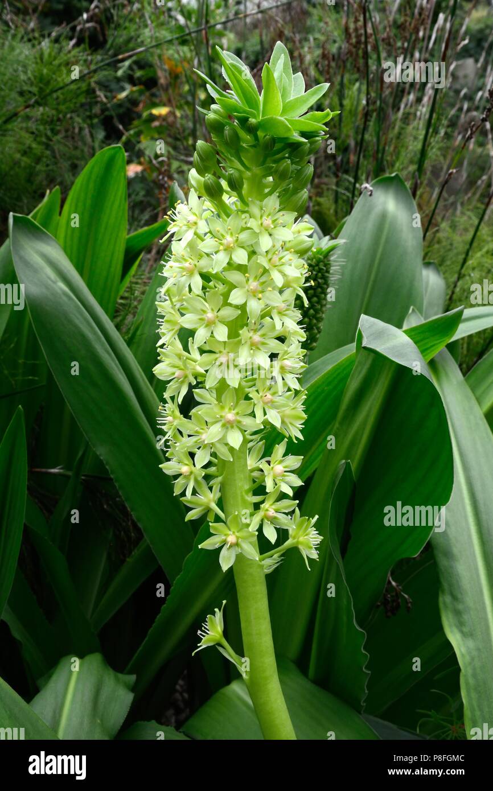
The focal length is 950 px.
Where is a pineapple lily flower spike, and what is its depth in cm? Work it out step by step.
Position in the image: (245, 346)
Opposite edges: (245, 66), (263, 735)
Apparent size = √((263 - 245)² + (735 - 66)²) = 669 px
Actual size ≈ 39.6 cm
Distance from the camera = focal length · actual size / apparent size = 950 · 39.6 / 669 = 56.2 cm
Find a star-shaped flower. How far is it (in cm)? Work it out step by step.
Position in the image: (231, 541)
Opposite edges: (210, 531), (257, 552)
Apparent size = √((257 - 210)² + (552 - 531)²) = 51 px
Actual size ≈ 3.0 cm
Distance from the camera = focal length · actual size / apparent size = 950 · 3.0 / 51 = 55.9 cm
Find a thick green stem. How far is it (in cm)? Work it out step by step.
Position in the image: (255, 613)
Opposite edges: (231, 449), (274, 738)
Apparent size = √((274 - 231)² + (738 - 449)²) = 292 px
Actual size ≈ 18.0 cm
Distance from the camera = focal length · actual size / apparent size = 950 · 18.0 / 292 = 58.6 cm
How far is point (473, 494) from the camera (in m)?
0.707
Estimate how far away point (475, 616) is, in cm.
64.3
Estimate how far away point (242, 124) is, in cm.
55.0
